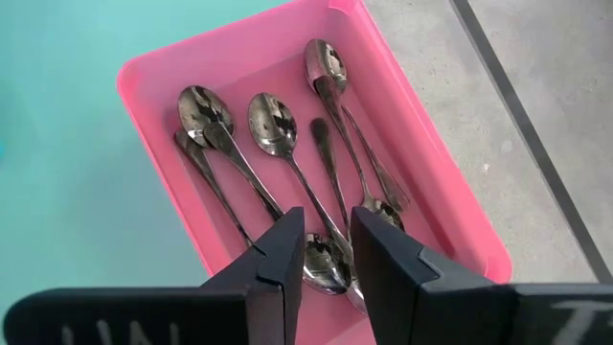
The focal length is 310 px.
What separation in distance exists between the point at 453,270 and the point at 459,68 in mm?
1582

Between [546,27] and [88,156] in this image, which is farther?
[546,27]

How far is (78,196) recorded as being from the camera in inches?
9.28

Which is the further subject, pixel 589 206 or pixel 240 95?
pixel 589 206

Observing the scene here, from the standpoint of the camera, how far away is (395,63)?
9.53 inches

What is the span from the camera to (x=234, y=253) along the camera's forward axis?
0.809ft

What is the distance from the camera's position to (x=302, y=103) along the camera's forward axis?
27.9cm

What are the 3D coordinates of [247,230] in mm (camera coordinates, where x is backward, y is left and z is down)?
(-252, 48, 45)

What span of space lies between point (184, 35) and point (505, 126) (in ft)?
5.01

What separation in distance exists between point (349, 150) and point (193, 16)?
0.18 m

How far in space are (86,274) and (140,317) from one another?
0.25 metres

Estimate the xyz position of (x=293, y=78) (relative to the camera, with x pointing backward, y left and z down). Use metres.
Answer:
(-0.281, 0.013, -0.086)

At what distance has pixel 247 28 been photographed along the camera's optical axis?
22.0 cm

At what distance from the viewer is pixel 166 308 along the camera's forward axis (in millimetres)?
33

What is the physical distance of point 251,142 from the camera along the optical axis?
264 millimetres

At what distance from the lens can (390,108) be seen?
259mm

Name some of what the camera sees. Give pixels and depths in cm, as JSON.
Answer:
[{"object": "pink tray", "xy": [154, 87], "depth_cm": 22.0}]

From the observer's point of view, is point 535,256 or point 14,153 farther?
point 535,256
